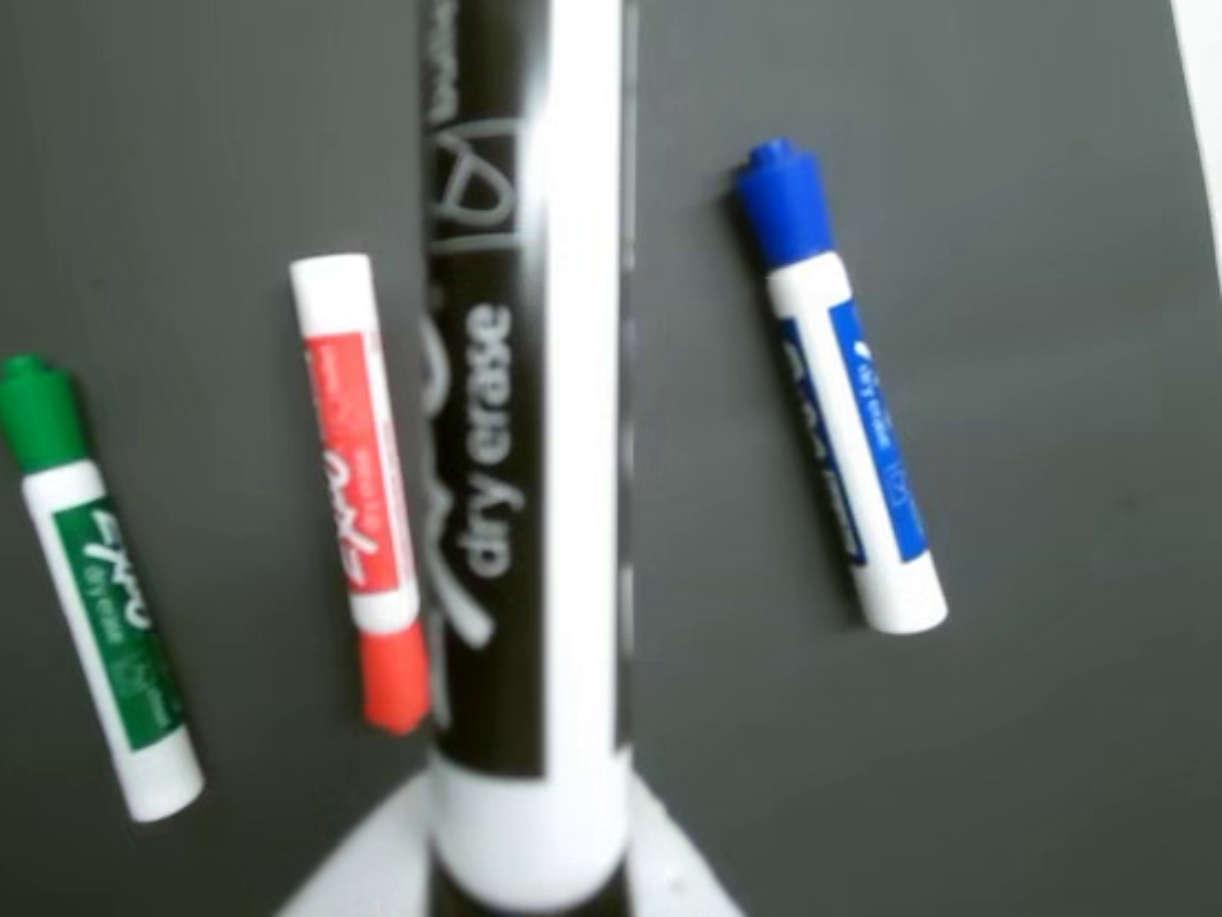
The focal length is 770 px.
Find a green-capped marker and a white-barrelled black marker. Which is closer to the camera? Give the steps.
Green-capped marker: at (98, 583), depth: about 19.5 cm
White-barrelled black marker: at (527, 408), depth: about 6.1 cm
Depths: 6.1 < 19.5
Closer: white-barrelled black marker
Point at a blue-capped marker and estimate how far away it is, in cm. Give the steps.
Location: (837, 421)
Endpoints: (765, 145), (909, 634)
Size in pixels = sqrt((909 - 765)^2 + (634 - 145)^2) = 510 px
Physical size: about 12.1 cm
Depth = focal length * physical size / size in pixels = 770 * 12.1 / 510 = 18.3 cm
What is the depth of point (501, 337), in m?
0.060
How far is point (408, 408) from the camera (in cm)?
20.2
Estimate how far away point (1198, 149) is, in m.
0.187
